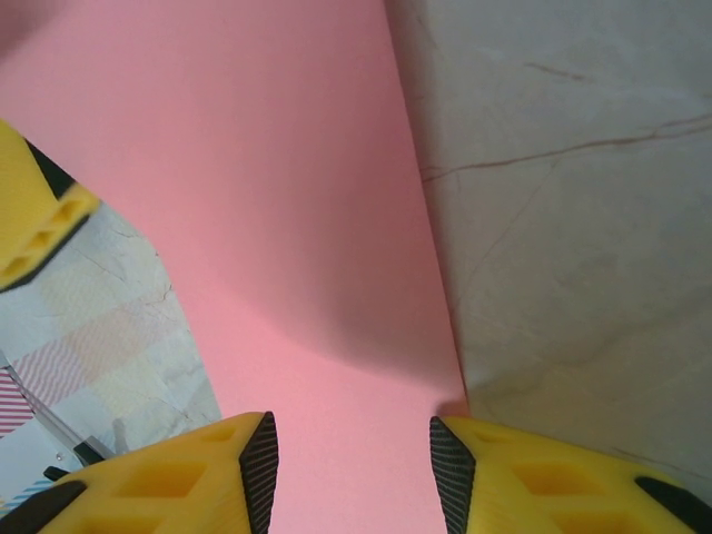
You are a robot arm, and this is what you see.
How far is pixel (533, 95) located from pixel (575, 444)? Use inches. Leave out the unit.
2
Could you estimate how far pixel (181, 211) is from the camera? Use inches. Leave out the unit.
4
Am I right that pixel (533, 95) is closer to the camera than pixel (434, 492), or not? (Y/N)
Y.
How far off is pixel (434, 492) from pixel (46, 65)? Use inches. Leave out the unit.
6
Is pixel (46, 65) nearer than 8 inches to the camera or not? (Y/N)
Y.
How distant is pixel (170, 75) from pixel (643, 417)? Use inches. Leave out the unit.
4
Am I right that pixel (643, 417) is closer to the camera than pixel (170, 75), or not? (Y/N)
Y.
